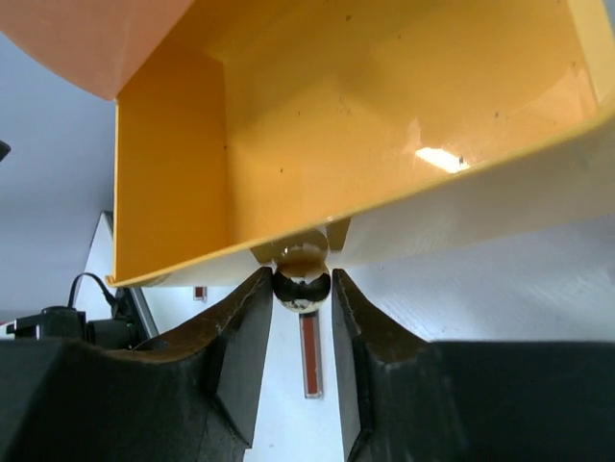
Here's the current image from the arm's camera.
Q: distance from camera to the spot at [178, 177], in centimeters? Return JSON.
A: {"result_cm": 23.3}
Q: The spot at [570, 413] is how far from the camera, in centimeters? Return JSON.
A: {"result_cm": 3.0}
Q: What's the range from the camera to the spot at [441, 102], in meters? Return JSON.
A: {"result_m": 0.182}
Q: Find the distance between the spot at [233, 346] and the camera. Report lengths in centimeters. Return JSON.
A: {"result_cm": 8.3}
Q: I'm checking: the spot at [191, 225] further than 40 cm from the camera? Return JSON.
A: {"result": false}
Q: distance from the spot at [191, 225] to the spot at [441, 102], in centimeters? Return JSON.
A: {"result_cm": 15.9}
